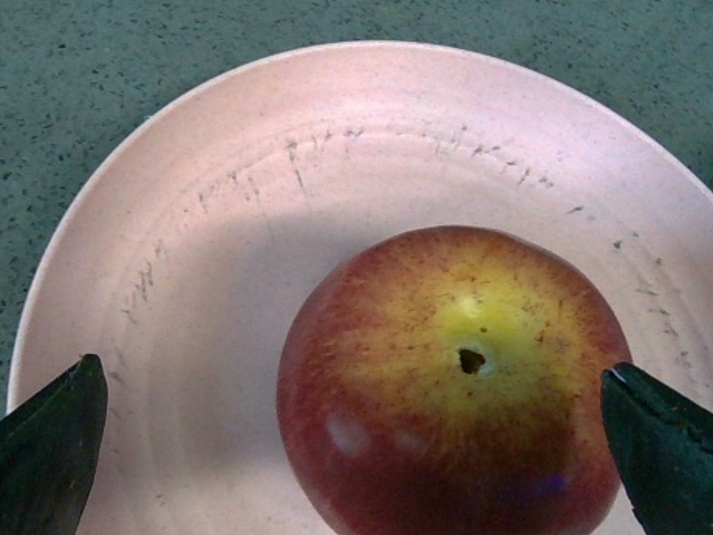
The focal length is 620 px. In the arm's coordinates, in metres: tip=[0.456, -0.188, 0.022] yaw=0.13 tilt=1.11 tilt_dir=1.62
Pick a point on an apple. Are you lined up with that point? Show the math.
Apple: at (444, 357)
Going straight down, the gripper lands at: (321, 416)
Offset right in the picture ~ 0.021 m
Offset up in the picture ~ 0.008 m
Picture right, in the arm's axes = (cos(yaw), sin(yaw)) = (cos(0.13), sin(0.13)) = (0.992, 0.130)
Picture up, in the arm's axes = (-sin(yaw), cos(yaw)) = (-0.130, 0.992)
Move = offset right * picture right + offset up * picture up = 0.021 * (0.992, 0.130) + 0.008 * (-0.130, 0.992) = (0.020, 0.011) m
Target = tip + move = (0.456, -0.188) + (0.020, 0.011) = (0.476, -0.177) m
Length of the move = sqrt(0.020**2 + 0.011**2) = 0.023 m
Lined up (within 0.02 m)? 0.023 >= 0.02, so no
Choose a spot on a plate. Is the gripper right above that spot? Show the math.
Plate: at (311, 153)
Going straight down, the gripper lands at: (321, 416)
Offset right in the picture ~ 0.009 m
Offset up in the picture ~ 0.108 m
Picture right, in the arm's axes = (cos(yaw), sin(yaw)) = (cos(0.13), sin(0.13)) = (0.992, 0.130)
Picture up, in the arm's axes = (-sin(yaw), cos(yaw)) = (-0.130, 0.992)
Move = offset right * picture right + offset up * picture up = 0.009 * (0.992, 0.130) + 0.108 * (-0.130, 0.992) = (-0.005, 0.108) m
Target = tip + move = (0.456, -0.188) + (-0.005, 0.108) = (0.451, -0.080) m
Length of the move = sqrt((-0.005)**2 + 0.108**2) = 0.108 m
Lined up (within 0.02 m)? 0.108 >= 0.02, so no
